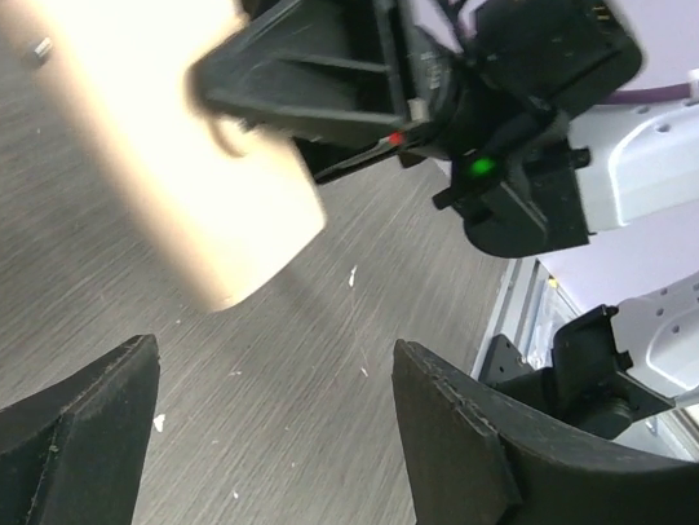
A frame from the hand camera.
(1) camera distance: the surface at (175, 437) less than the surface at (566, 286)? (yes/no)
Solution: Yes.
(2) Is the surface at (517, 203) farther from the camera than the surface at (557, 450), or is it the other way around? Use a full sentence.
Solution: Of the surface at (517, 203) and the surface at (557, 450), the one farther from the camera is the surface at (517, 203).
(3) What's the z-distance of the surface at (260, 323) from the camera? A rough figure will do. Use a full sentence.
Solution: Relative to the camera, the surface at (260, 323) sits at a depth of 397 millimetres.
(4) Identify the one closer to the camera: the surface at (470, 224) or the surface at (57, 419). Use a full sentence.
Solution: In this photo, of the surface at (470, 224) and the surface at (57, 419), the one closer to the camera is the surface at (57, 419).
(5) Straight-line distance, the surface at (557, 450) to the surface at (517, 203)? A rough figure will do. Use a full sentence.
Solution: The straight-line distance between the surface at (557, 450) and the surface at (517, 203) is 247 millimetres.
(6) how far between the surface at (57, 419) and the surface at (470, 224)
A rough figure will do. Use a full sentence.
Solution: The vector from the surface at (57, 419) to the surface at (470, 224) has a length of 270 millimetres.
